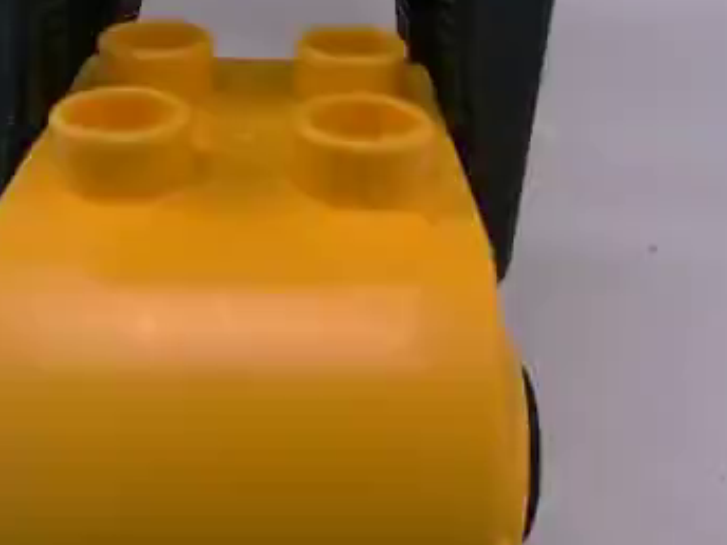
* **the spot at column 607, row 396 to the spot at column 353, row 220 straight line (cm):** 11
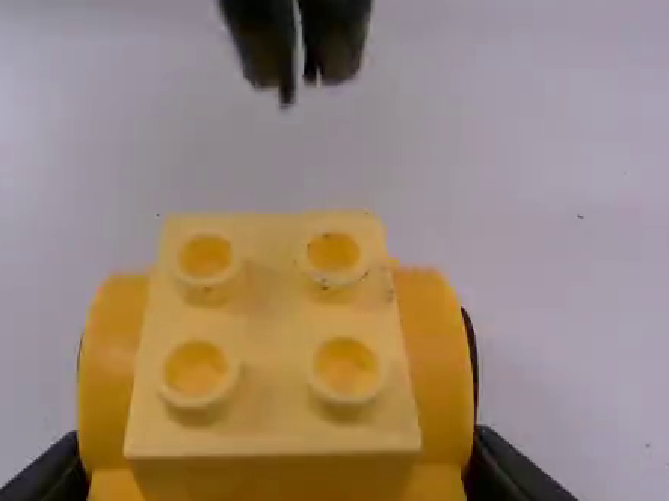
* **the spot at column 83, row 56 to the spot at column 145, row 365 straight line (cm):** 17
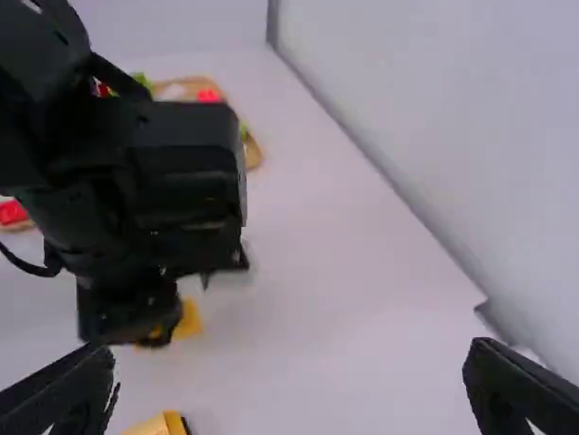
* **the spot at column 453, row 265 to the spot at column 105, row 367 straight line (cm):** 49
